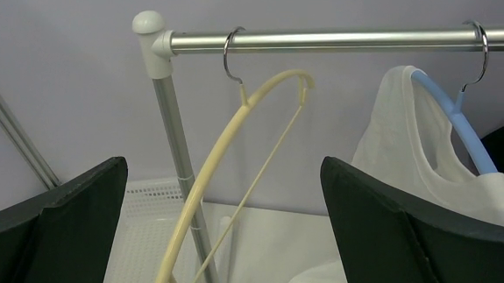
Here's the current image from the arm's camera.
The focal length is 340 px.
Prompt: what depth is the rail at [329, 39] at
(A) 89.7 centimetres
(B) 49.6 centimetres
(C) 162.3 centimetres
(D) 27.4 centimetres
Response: D

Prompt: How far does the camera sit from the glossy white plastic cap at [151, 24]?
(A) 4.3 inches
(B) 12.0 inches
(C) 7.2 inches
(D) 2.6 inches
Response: B

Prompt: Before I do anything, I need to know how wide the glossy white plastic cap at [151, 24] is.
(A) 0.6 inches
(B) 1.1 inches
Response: B

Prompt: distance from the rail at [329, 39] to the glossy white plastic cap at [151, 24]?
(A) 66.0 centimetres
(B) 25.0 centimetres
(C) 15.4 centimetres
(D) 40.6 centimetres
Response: C

